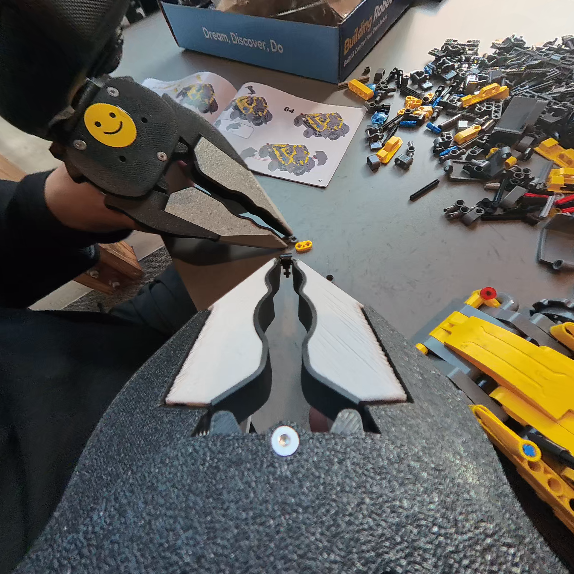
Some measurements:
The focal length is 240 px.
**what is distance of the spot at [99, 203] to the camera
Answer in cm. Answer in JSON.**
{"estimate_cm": 18.3}

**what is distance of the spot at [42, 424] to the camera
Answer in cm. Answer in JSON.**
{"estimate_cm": 14.2}

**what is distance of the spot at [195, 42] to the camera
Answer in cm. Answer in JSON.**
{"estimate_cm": 38.4}

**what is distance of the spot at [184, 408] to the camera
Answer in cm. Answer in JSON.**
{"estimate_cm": 6.2}

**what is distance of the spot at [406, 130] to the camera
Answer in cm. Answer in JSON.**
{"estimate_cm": 25.8}

